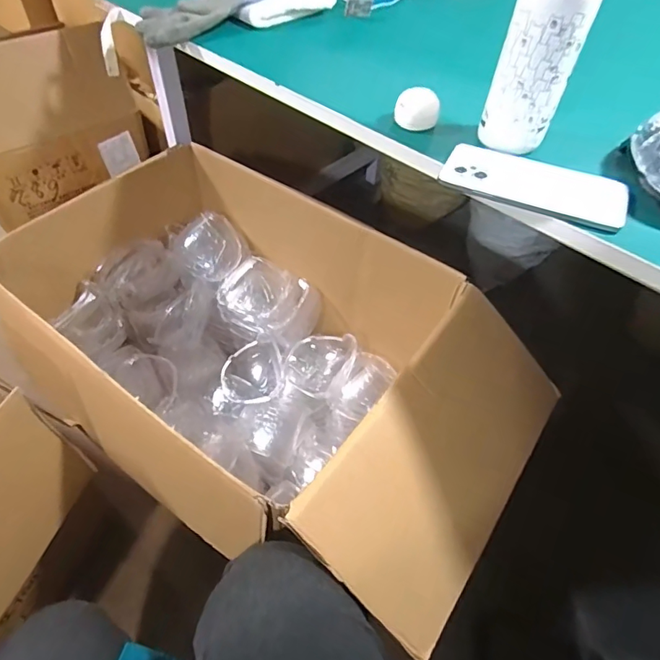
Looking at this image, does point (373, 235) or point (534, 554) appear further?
point (534, 554)

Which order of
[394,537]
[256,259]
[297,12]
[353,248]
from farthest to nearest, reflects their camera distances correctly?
[256,259] → [353,248] → [297,12] → [394,537]

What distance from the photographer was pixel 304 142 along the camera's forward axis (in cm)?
131.0

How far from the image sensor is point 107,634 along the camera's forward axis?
1.735 feet

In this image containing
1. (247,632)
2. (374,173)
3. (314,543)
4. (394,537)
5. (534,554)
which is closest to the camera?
(247,632)

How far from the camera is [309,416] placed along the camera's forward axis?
94.8 centimetres

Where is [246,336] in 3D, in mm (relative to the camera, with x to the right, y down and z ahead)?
(-181, 13, 1001)

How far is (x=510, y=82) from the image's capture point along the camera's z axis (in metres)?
0.455

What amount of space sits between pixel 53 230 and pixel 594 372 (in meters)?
1.290

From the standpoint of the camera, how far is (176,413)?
0.861 m

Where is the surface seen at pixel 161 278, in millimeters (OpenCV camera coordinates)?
(-343, -105, 936)

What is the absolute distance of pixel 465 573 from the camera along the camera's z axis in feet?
1.873

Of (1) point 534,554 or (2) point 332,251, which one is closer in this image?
(2) point 332,251

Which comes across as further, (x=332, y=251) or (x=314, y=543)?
(x=332, y=251)

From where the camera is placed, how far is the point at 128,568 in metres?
0.881

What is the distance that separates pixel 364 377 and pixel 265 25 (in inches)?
24.19

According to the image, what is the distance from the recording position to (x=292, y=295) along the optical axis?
93.7 centimetres

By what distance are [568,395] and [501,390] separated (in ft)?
2.399

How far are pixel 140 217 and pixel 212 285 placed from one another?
0.683ft

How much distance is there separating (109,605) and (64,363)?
0.517m

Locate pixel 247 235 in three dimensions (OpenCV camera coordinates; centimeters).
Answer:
(-17.9, -20.5, 101.1)

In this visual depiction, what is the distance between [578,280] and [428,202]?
47.5cm

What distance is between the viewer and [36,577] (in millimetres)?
721
